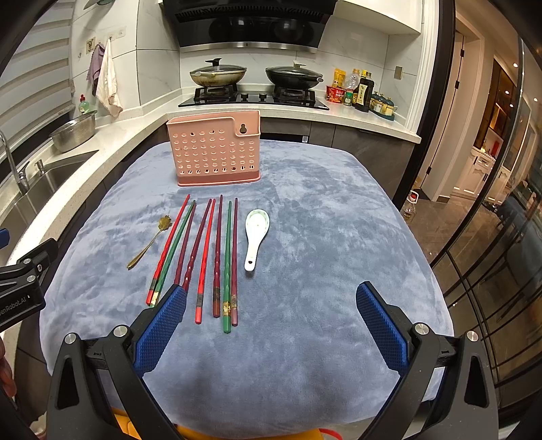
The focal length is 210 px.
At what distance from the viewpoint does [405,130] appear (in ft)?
2.945

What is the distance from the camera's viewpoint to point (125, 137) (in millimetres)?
557

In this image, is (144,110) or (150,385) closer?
(150,385)

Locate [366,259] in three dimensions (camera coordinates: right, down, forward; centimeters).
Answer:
(14.7, 5.0, 30.2)

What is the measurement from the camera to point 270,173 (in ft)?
1.535

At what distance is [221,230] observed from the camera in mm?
335

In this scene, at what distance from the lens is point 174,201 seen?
38.7 cm

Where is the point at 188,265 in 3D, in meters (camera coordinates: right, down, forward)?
(-0.119, 0.053, 0.278)

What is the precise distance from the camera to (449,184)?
69.57 inches

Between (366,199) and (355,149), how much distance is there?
687mm

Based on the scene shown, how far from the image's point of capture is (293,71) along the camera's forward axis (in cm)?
87.3

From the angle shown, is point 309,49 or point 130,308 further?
point 309,49

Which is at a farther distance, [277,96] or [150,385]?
[277,96]

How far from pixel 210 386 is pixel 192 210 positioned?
29.1 centimetres

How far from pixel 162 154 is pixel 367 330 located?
0.673 meters

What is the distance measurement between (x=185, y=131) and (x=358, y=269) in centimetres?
38.8

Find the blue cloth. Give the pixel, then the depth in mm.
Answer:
(321, 237), 333 mm

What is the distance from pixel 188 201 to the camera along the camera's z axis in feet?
1.276
